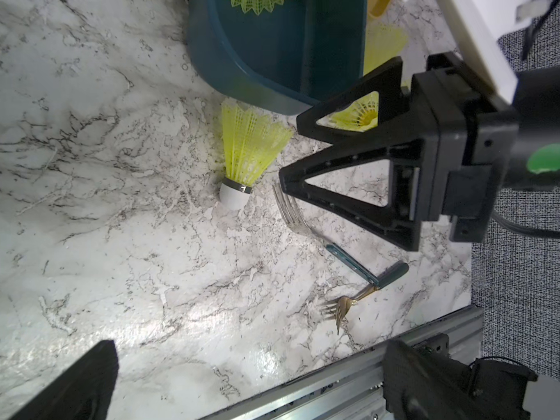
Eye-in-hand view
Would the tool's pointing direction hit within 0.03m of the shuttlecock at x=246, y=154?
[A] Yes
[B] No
[A]
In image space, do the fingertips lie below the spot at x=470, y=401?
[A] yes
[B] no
[B]
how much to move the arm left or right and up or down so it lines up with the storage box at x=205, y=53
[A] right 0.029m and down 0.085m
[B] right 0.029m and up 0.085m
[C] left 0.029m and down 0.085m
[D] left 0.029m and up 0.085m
[D]
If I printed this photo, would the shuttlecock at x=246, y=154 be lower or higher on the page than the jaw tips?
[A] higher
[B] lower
[A]
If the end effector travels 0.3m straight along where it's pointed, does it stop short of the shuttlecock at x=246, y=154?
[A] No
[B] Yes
[A]
